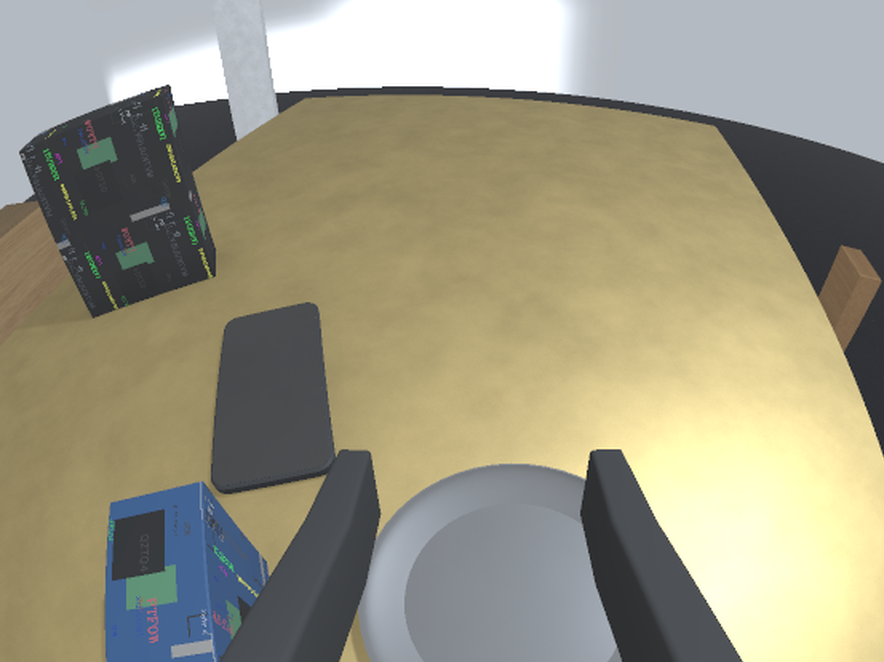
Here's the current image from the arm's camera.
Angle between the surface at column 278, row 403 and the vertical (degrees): 90
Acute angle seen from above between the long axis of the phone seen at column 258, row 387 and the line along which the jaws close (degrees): 73
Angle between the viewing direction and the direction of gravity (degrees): 49
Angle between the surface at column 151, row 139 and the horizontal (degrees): 90
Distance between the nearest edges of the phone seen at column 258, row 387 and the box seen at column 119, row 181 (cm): 8.6
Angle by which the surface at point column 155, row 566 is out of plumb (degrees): 90
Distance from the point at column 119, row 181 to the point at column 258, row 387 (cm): 22.1
